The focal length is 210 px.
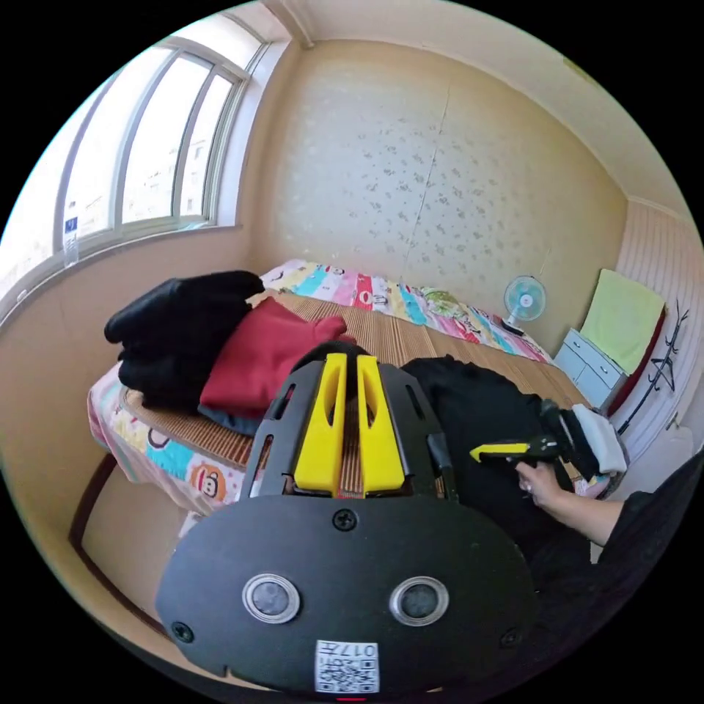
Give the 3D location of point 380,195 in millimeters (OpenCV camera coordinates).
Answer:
(205, -1277, 1312)

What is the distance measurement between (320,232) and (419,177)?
0.93 metres

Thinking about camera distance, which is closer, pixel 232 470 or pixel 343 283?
pixel 232 470

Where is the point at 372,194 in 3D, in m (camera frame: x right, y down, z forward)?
(0.142, -1.283, 1.314)

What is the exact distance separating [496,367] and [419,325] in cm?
44.7

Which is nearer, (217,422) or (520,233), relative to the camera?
(217,422)

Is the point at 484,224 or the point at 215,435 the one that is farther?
the point at 484,224

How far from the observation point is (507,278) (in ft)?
4.91

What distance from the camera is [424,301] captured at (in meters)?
1.48

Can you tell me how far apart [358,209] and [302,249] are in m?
0.58

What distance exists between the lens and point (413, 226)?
1420 millimetres

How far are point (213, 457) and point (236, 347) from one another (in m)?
0.20

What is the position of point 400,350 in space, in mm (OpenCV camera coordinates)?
(175, -34, 786)

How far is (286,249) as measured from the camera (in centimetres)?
160.5

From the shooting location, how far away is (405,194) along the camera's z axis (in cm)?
128.6

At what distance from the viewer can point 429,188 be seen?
1.23 meters

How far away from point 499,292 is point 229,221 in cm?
236.4

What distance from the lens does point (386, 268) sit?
5.334 feet

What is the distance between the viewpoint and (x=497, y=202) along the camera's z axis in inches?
46.24

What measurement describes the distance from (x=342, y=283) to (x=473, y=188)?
136.9cm

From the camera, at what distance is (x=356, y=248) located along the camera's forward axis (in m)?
1.56
